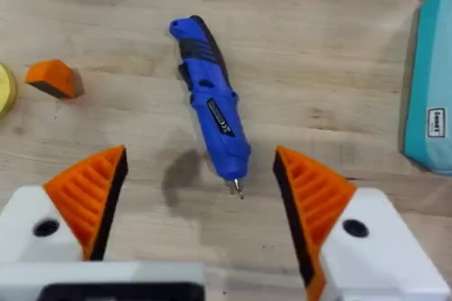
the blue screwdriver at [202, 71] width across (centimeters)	5
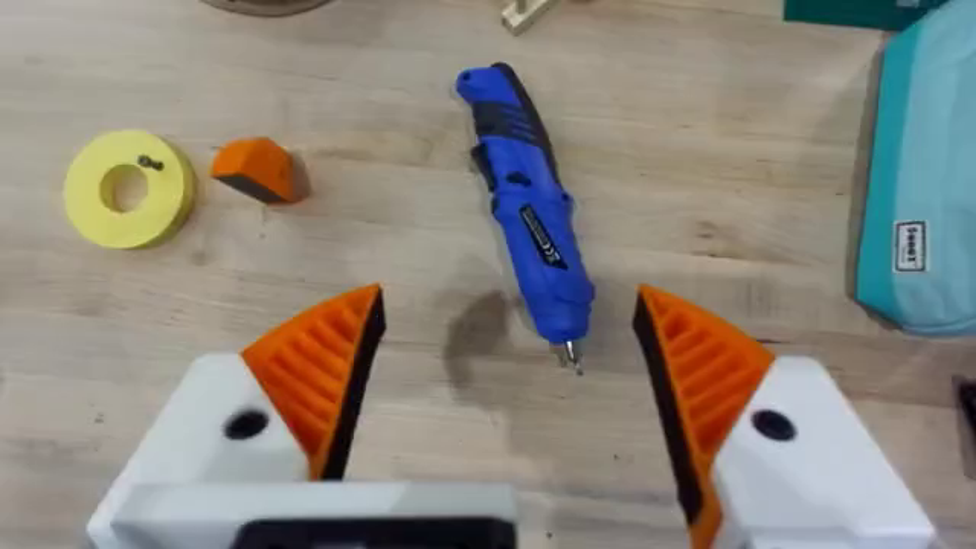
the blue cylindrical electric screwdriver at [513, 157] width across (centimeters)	5
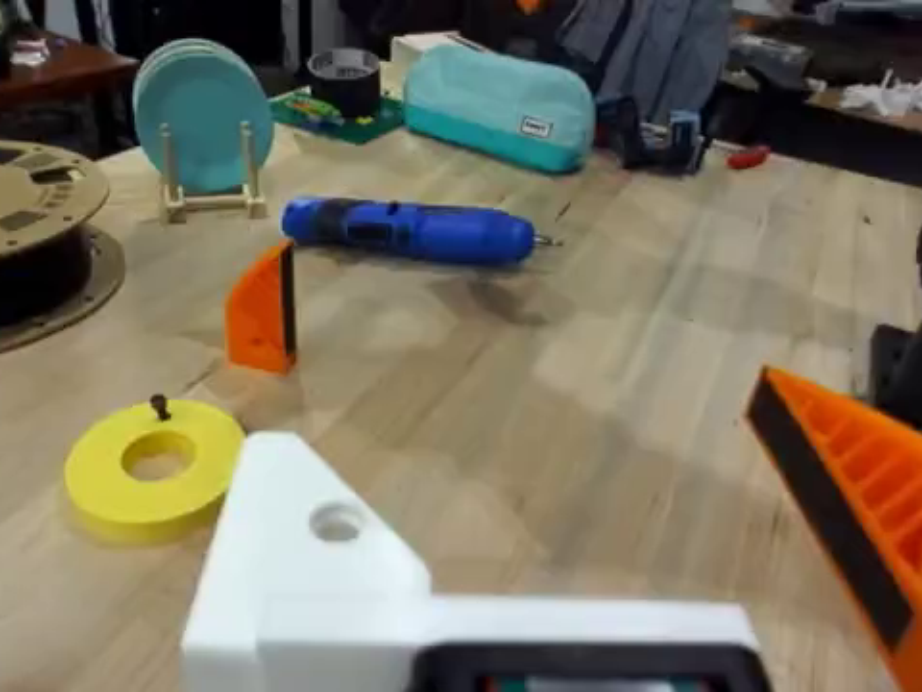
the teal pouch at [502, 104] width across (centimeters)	10
